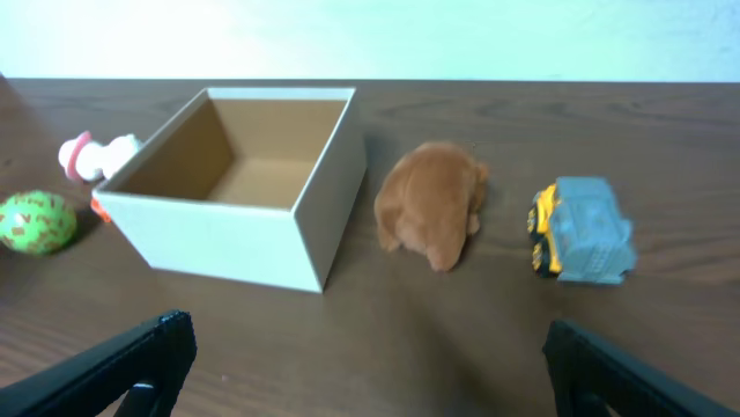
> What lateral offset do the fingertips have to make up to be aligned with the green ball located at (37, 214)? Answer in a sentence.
Seen from the wrist camera, the green ball located at (37, 214) is offset from the fingertips by 33.7 cm to the left.
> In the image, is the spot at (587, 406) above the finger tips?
No.
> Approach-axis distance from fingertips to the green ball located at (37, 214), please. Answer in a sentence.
Only counting the approach direction, the green ball located at (37, 214) is forward of the fingertip plane by 26.7 cm.
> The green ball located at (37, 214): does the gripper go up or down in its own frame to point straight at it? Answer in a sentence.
In the end effector's frame, the vertical direction toward the green ball located at (37, 214) is down.
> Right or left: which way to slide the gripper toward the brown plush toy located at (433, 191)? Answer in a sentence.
To line up with the brown plush toy located at (433, 191), the gripper must shift right.
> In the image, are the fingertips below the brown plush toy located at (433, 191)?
Yes.
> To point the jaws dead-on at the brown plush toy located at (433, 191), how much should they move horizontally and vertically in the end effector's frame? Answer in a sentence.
The sideways and vertical offset from the gripper's axis to the brown plush toy located at (433, 191) is 5.3 cm to the right and 4.6 cm down.
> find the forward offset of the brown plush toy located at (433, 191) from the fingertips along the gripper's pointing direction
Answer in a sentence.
The approach-axis offset between the TCP and the brown plush toy located at (433, 191) is 21.6 cm.
